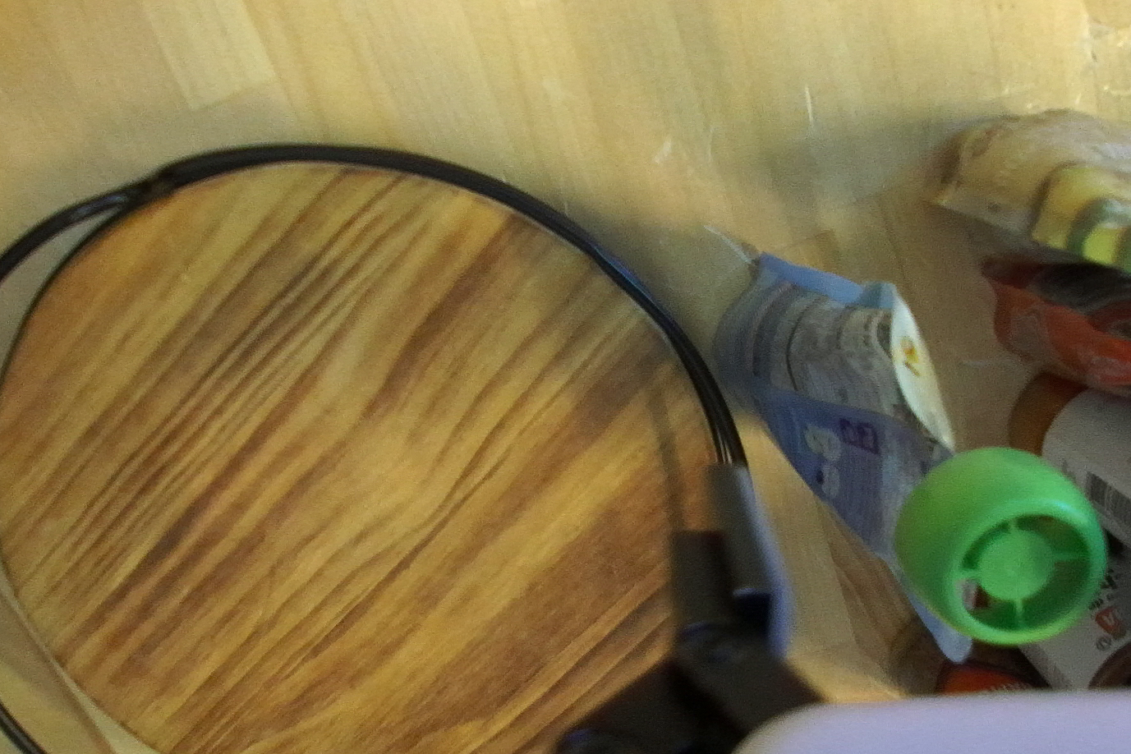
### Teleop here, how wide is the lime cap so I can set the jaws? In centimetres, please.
3

